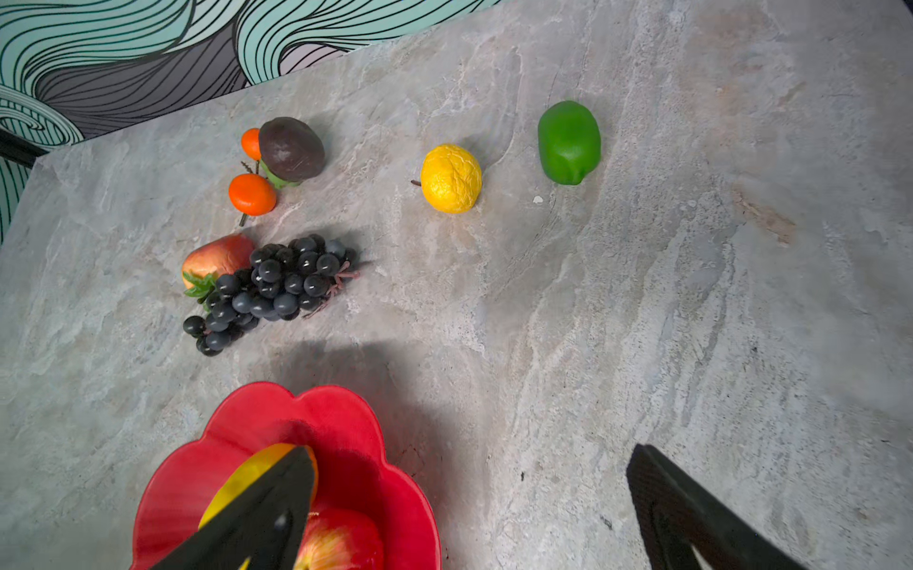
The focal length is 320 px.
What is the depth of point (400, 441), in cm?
26.2
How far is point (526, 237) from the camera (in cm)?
28.6
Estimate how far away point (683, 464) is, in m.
0.21
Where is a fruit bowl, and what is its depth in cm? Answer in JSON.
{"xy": [328, 420], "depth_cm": 25.0}
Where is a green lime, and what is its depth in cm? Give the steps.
Pixel: (568, 129)
Edges: (538, 144), (601, 141)
Size in the image = √((601 − 538)² + (144 − 141)²) = 63 px
Actual size ≈ 4.8 cm
Distance = focal length × actual size ÷ size in the image = 320 × 4.8 ÷ 63 = 24.4 cm
